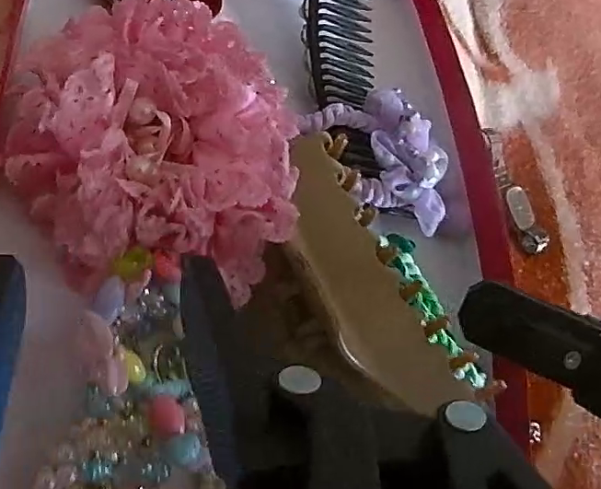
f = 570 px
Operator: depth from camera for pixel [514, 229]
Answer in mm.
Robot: 328 mm
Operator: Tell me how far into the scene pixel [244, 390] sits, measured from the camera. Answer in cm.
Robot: 8.7 cm
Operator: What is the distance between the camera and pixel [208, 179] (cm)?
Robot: 15.7 cm
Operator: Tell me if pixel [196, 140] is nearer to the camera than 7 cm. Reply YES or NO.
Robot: NO
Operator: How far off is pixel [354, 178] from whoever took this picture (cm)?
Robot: 20.1 cm
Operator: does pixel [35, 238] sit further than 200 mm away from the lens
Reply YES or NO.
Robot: NO
